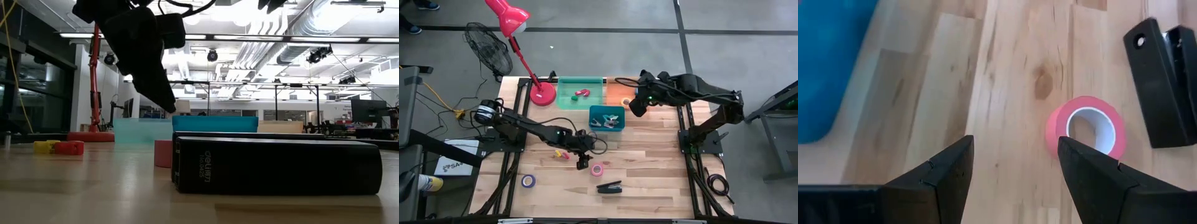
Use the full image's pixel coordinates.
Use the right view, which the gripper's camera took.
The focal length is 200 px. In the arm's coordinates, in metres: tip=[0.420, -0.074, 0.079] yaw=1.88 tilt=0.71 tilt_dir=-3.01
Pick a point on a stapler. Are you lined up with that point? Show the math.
Stapler: at (1163, 81)
Going straight down, the gripper lands at: (999, 163)
Error right in the image: about 0.144 m
Error up in the image: about 0.070 m
Image right, in the arm's axes = (cos(yaw), sin(yaw)) = (cos(1.88), sin(1.88)) = (-0.304, 0.953)
Image up, in the arm's axes = (-sin(yaw), cos(yaw)) = (-0.953, -0.304)
Move = error right * image right + error up * image up = 0.144 * (-0.304, 0.953) + 0.070 * (-0.953, -0.304) = (-0.110, 0.116) m
New position = tip + move = (0.420, -0.074) + (-0.110, 0.116) = (0.310, 0.042) m
Length of the move = sqrt((-0.110)^2 + 0.116^2) = 0.160 m
Lined up (within 0.02 m)? 0.160 >= 0.02, so no
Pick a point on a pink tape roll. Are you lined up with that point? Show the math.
Pink tape roll: at (1087, 127)
Going straight down, the gripper lands at: (999, 163)
Error right in the image: about 0.083 m
Error up in the image: about 0.034 m
Image right, in the arm's axes = (cos(yaw), sin(yaw)) = (cos(1.88), sin(1.88)) = (-0.304, 0.953)
Image up, in the arm's axes = (-sin(yaw), cos(yaw)) = (-0.953, -0.304)
Move = error right * image right + error up * image up = 0.083 * (-0.304, 0.953) + 0.034 * (-0.953, -0.304) = (-0.058, 0.069) m
New position = tip + move = (0.420, -0.074) + (-0.058, 0.069) = (0.362, -0.005) m
Length of the move = sqrt((-0.058)^2 + 0.069^2) = 0.090 m
Lined up (within 0.02 m)? 0.090 >= 0.02, so no
